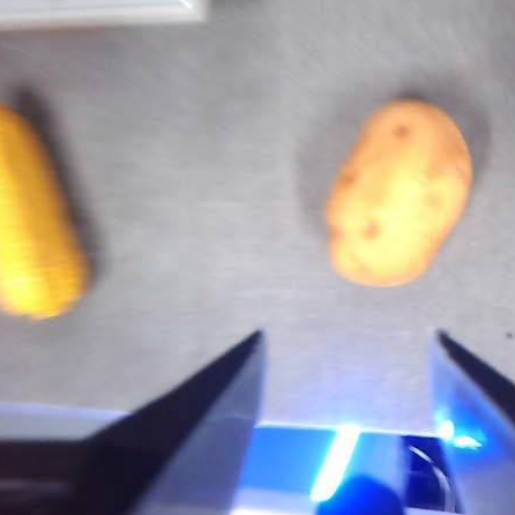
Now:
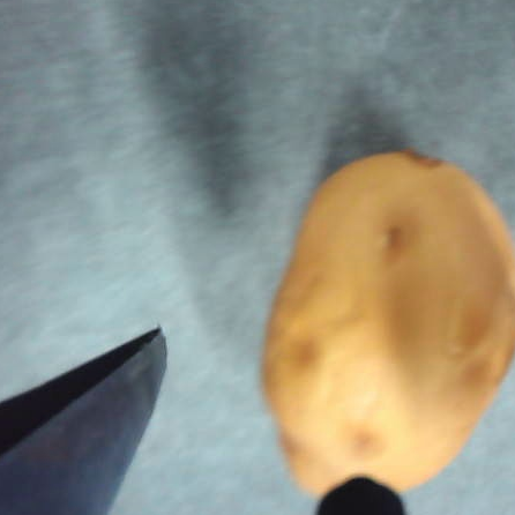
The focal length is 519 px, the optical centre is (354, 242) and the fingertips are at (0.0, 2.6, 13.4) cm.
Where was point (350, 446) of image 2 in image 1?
[363, 230]
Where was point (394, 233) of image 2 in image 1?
[402, 128]
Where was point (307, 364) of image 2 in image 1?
[350, 183]
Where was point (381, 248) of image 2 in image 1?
[395, 133]
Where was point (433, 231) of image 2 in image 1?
[421, 129]
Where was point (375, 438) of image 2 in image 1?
[377, 226]
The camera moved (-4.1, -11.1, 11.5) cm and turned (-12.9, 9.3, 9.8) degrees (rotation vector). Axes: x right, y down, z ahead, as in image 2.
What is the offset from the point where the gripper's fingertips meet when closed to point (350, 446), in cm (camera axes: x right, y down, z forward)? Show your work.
Match in image 1: (363, 230)
Lens distortion: small
Corrected for the turn = (363, 230) rotated by (12.9, -9.3, -9.8) degrees = (265, 116)
Shift in y = 116 - 446 = -330 px
Pixels from centre = 116 - 242 = -126 px
Depth = (focal length * move down - pixels from centre * move ahead) / shift = (519 * (-11.1) - (-126) * 11.5) / (-330) = (-5760.9 - (-1449)) / (-330) = -4311.9 / (-330) = 13.1 cm
Right of the camera = (x - centre x) * depth / focal length = (350 - 354) * 13.1 / 519 = -0.1 cm
Down from the camera = (y - centre y) * depth / focal length = (446 - 242) * 13.1 / 519 = 5.1 cm
Offset = (right, down, depth) - fingertips = (-0.1, 5.1, 13.1) - (0.0, 2.6, 13.4) = (-0.1, 2.5, -0.3) cm
Between the fingers? no
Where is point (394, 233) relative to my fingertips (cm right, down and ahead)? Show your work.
Match in image 1: (402, 128)
Lens distortion: small
Corrected for the turn = (402, 128) rotated by (12.9, -9.3, -9.8) degrees = (286, -3)
Shift in y = -3 - 233 = -236 px
Pixels from centre = -3 - 242 = -245 px
Depth = (focal length * move down - pixels from centre * move ahead) / shift = (519 * (-11.1) - (-245) * 11.5) / (-236) = (-5760.9 - (-2817.5)) / (-236) = -2943.4 / (-236) = 12.5 cm
Right of the camera = (x - centre x) * depth / focal length = (394 - 354) * 12.5 / 519 = 1.0 cm
Down from the camera = (y - centre y) * depth / focal length = (233 - 242) * 12.5 / 519 = -0.2 cm
Offset = (right, down, depth) - fingertips = (1.0, -0.2, 12.5) - (0.0, 2.6, 13.4) = (1.0, -2.8, -0.9) cm
Between the fingers? no
